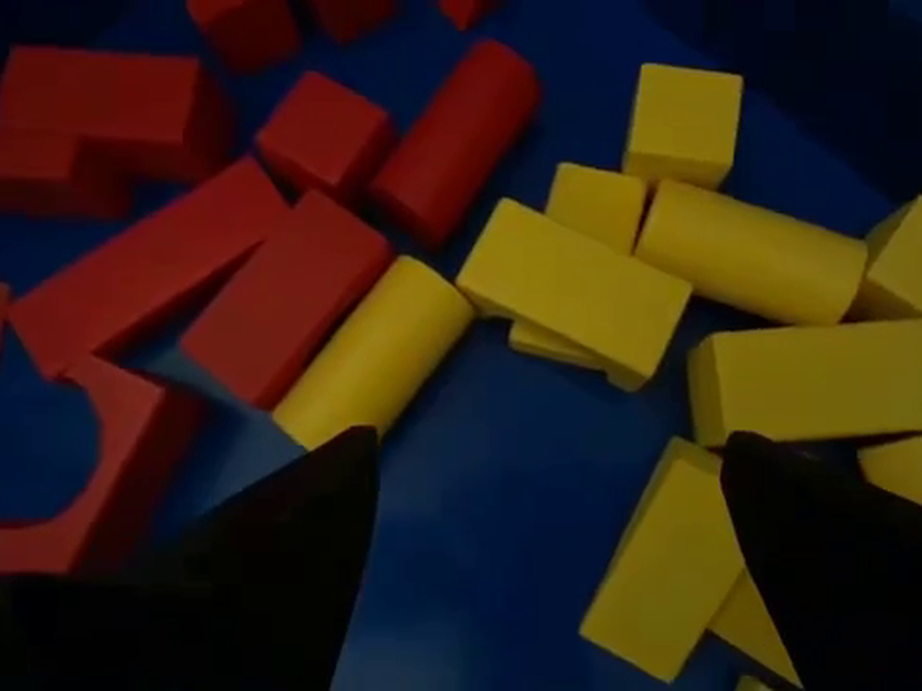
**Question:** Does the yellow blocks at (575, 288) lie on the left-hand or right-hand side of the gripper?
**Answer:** Right, judging by the image.

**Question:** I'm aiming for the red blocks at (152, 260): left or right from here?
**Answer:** Left, I think.

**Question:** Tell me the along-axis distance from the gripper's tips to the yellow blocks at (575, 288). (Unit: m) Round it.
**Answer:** I'd say 0.07 m.

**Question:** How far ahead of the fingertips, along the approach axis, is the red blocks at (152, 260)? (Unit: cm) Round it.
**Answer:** Estimated 9 cm.

